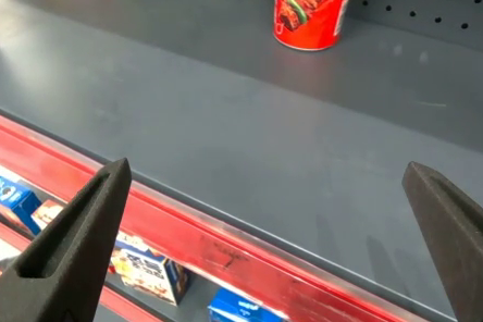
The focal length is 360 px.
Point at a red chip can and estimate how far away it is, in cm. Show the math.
Location: (309, 7)
Opposite edges: (274, 19), (342, 19)
Apparent size = 342 − 274 = 68 px
True size ≈ 6.6 cm
Depth = focal length × true size ÷ apparent size = 360 × 6.6 ÷ 68 = 34.9 cm
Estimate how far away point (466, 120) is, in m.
0.305
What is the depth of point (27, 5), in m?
0.397
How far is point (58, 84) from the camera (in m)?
0.318
